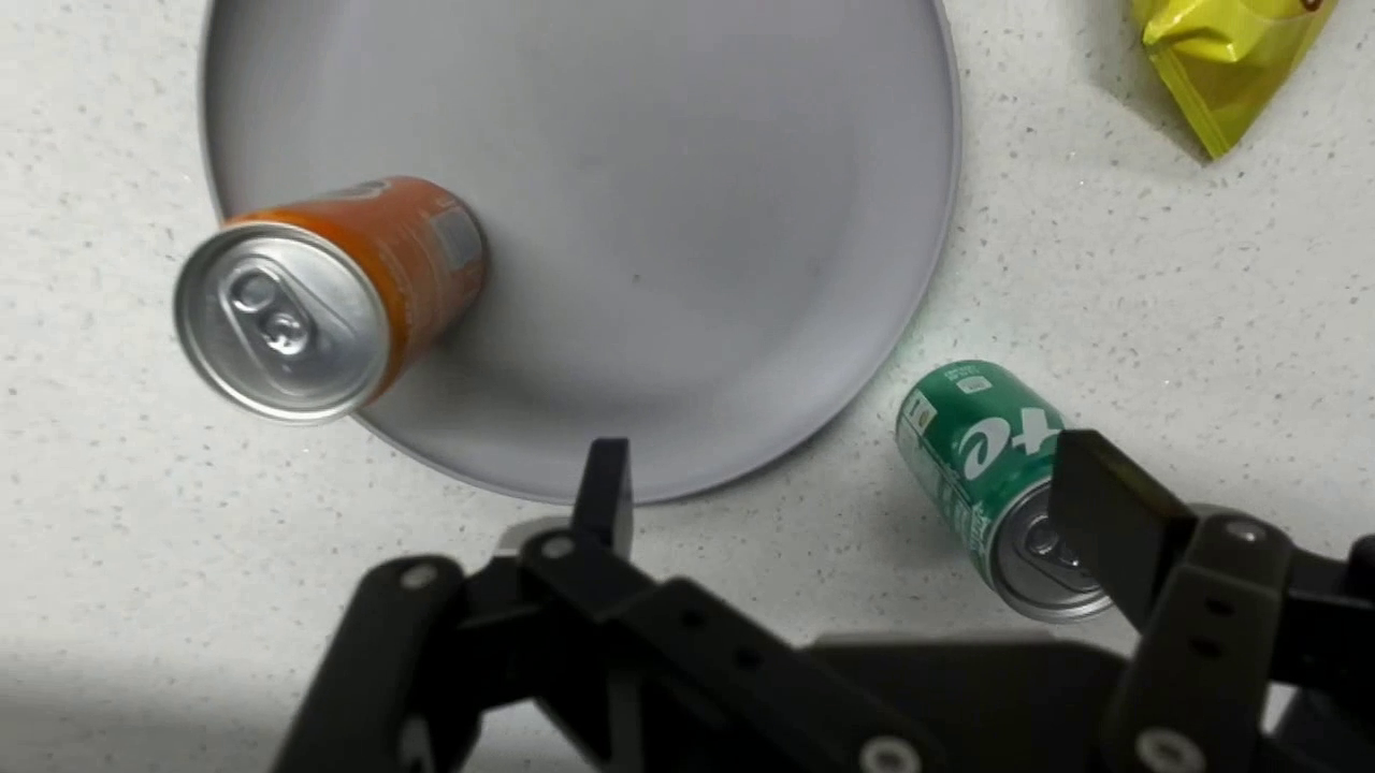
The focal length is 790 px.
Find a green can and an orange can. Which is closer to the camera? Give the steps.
Green can: pixel (981, 427), depth ≈ 26.9 cm
Orange can: pixel (331, 280), depth ≈ 19.9 cm
Compare the depths: 19.9 < 26.9
Closer: orange can
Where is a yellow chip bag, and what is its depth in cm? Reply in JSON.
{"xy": [1225, 44], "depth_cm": 26.2}
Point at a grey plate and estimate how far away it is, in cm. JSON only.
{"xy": [694, 151], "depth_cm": 29.0}
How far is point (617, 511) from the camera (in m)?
0.131
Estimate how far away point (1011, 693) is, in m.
0.089
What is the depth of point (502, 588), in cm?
11.5
